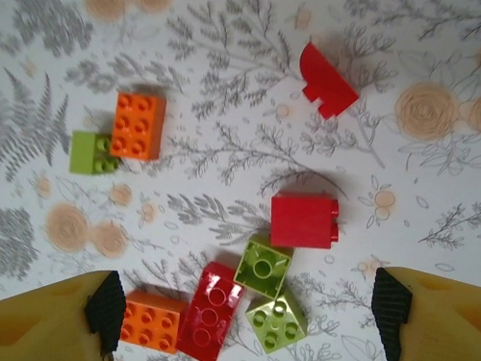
### Along the gripper's pointing direction, would the orange lego at column 139, row 115 lie beyond a 80 mm advance? Write 1 for yes and 0 for no.
1

### Which way must you shift to be aligned with the orange lego at column 139, row 115: left or right? Reply in plain English.
Easy: left.

